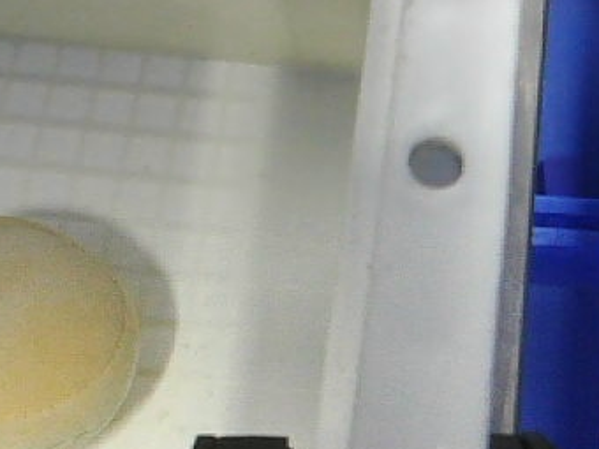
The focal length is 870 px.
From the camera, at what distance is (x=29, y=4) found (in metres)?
0.335

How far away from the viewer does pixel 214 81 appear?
34.9 centimetres

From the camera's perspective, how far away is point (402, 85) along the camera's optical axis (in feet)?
0.298

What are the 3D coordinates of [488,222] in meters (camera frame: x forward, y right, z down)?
(0.088, 0.019, 0.000)

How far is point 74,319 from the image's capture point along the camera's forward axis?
27.0 centimetres

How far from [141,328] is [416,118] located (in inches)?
9.47

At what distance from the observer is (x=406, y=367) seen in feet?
0.283

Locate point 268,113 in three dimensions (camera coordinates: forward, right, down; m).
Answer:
(0.342, -0.011, -0.043)

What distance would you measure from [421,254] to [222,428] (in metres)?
0.226

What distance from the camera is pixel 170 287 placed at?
1.056 ft

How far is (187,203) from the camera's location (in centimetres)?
33.4

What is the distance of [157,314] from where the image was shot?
12.52 inches

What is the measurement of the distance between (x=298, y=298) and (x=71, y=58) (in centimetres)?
13.6

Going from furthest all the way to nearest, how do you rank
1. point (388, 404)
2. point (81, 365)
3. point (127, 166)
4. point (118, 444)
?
point (127, 166), point (118, 444), point (81, 365), point (388, 404)

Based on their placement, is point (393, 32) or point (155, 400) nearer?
point (393, 32)

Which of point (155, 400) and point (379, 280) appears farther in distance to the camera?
point (155, 400)

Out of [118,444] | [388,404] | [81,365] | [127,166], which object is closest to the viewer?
[388,404]

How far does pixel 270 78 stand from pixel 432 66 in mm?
259

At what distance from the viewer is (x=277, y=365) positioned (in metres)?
0.309

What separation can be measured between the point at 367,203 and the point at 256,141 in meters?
0.252

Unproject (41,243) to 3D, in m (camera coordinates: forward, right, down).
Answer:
(0.277, -0.079, 0.006)

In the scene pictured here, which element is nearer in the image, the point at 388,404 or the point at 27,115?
the point at 388,404
